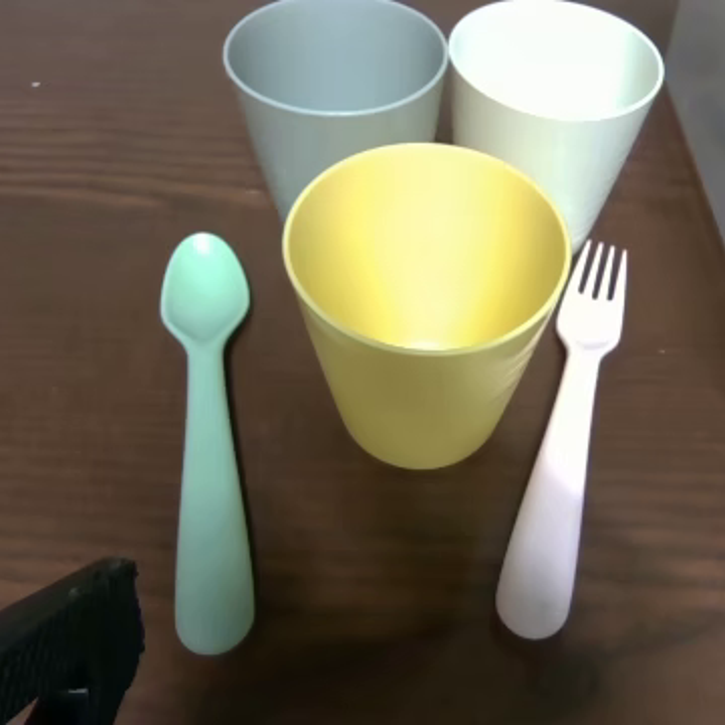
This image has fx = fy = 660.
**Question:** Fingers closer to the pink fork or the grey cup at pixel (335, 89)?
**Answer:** Nearer: the pink fork

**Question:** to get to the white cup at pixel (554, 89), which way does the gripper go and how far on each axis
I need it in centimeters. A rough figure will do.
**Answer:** 5cm right, 6cm up and 21cm forward from the fingertips.

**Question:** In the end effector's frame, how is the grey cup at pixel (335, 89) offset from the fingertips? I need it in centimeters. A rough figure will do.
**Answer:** In the end effector's own frame, reaching the grey cup at pixel (335, 89) takes a move of 4cm left, 6cm up and 21cm forward.

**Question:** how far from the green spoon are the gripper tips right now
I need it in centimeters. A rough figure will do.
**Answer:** It's 14cm.

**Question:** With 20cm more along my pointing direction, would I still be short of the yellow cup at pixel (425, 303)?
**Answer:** No

